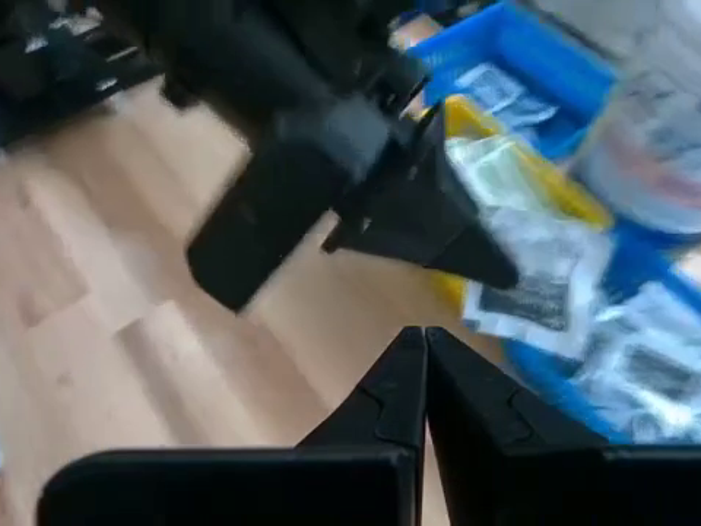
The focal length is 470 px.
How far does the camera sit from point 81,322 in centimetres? 34.1
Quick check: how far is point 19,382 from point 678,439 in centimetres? 40.1
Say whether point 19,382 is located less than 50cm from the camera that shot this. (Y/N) Y
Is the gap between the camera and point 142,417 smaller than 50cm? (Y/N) Y
